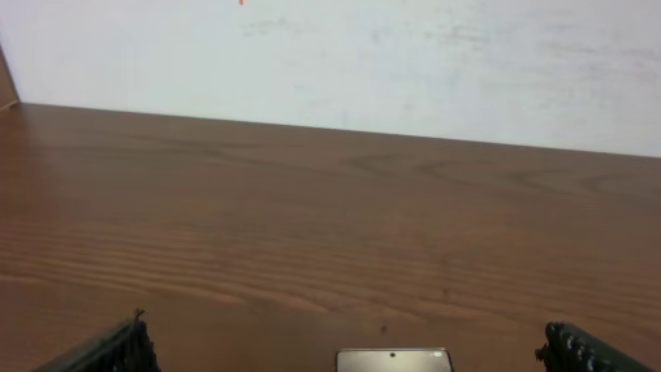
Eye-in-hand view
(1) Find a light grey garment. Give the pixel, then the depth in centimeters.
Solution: not in this picture
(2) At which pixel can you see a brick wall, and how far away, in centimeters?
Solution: no brick wall in this image
(3) white wall visible?
Solution: yes
